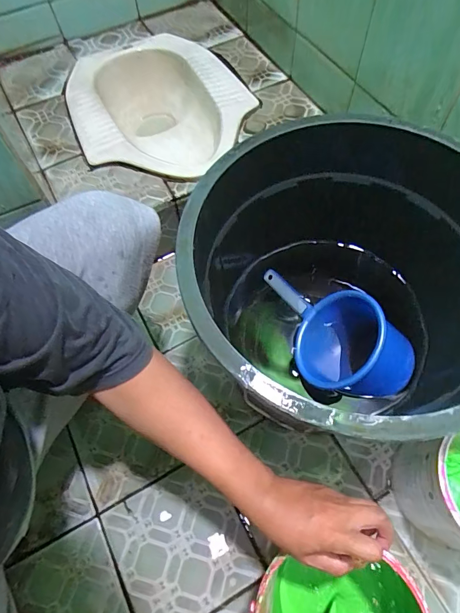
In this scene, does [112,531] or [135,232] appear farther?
[112,531]

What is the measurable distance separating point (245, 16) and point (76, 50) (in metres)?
0.52

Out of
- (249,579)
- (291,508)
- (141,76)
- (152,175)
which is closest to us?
(291,508)

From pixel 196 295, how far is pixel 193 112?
2.780ft

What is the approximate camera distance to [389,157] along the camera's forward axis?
0.50 m

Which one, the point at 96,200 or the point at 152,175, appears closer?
the point at 96,200

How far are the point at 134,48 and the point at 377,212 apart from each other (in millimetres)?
954

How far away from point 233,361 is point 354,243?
1.292ft

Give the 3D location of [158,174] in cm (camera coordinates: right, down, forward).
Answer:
(-14.8, -27.3, 78.2)

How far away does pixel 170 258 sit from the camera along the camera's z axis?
863 millimetres

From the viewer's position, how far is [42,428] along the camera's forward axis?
47.1 centimetres

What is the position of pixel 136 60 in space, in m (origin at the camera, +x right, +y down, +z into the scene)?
(-0.277, -0.727, 1.120)

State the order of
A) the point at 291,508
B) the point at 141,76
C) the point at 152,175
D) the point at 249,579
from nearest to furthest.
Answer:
the point at 291,508 → the point at 249,579 → the point at 152,175 → the point at 141,76

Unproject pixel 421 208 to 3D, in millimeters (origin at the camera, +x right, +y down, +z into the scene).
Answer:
(275, -140, 542)

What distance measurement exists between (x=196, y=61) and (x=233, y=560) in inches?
45.87

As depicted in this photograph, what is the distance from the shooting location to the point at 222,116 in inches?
35.54

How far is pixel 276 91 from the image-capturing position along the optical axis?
92.1cm

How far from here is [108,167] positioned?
0.81 m

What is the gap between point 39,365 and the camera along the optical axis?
347 millimetres

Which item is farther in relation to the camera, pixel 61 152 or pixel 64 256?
pixel 61 152

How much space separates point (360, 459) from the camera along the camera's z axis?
0.65 meters

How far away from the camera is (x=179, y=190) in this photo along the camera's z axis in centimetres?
76.1

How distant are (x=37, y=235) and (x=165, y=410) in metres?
0.24
